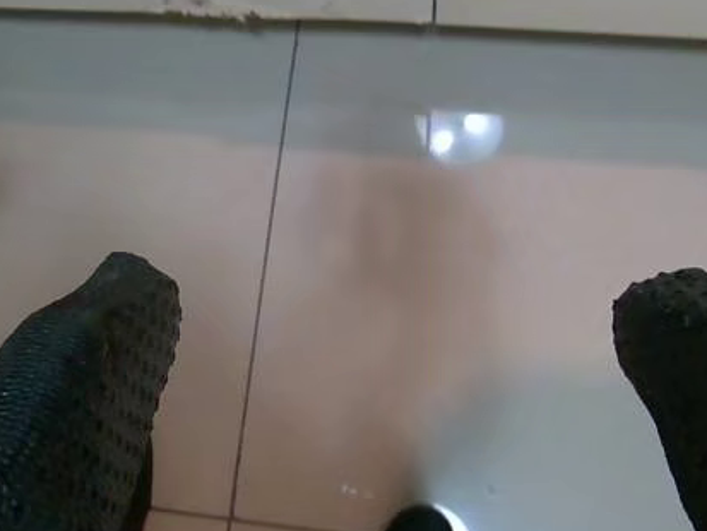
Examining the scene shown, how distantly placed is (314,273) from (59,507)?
1.950 feet

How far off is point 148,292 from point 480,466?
573 millimetres

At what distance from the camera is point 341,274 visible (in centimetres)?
65.5

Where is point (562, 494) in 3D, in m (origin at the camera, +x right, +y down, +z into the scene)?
(0.184, 0.201, 0.604)

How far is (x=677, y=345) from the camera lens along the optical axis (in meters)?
0.085

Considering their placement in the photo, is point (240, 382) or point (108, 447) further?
point (240, 382)

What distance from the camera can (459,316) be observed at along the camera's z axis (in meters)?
0.634

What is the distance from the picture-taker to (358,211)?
66.6 cm

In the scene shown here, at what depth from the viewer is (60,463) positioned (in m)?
0.065

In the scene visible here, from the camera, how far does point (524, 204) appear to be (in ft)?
2.136

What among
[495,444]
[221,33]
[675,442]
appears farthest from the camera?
[221,33]

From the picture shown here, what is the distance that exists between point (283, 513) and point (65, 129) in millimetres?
488

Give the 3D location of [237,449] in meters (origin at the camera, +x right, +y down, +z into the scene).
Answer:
(-0.109, 0.172, 0.644)

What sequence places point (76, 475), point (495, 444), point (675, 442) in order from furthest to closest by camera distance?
point (495, 444)
point (675, 442)
point (76, 475)

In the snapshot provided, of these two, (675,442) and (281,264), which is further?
(281,264)

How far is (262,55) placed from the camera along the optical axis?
705 millimetres

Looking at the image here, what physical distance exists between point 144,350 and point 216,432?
58.8 cm

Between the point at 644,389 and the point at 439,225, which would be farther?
the point at 439,225

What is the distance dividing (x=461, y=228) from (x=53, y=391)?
602 millimetres

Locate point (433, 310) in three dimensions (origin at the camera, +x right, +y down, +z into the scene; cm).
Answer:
(7.5, 4.2, 63.8)

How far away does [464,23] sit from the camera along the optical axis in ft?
2.063

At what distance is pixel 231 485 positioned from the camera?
2.102ft

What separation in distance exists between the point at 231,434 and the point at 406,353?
7.11 inches
